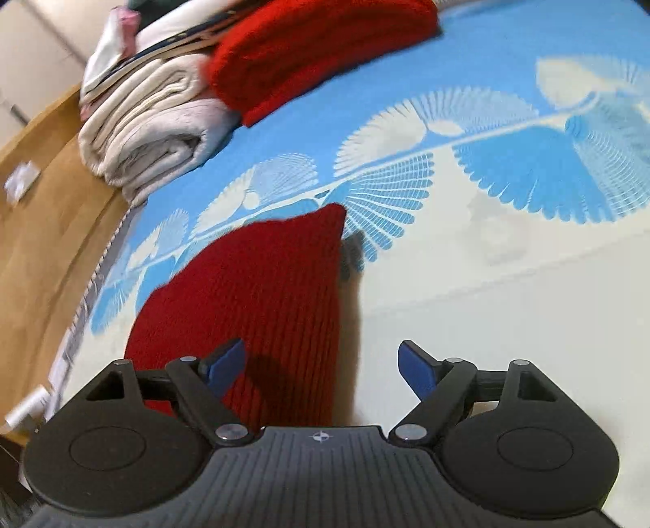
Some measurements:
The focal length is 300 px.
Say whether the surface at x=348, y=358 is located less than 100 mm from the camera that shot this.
nope
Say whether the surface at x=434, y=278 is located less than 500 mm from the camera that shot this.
yep
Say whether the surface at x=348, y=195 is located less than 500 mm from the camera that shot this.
yep
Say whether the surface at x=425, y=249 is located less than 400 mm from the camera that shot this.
yep
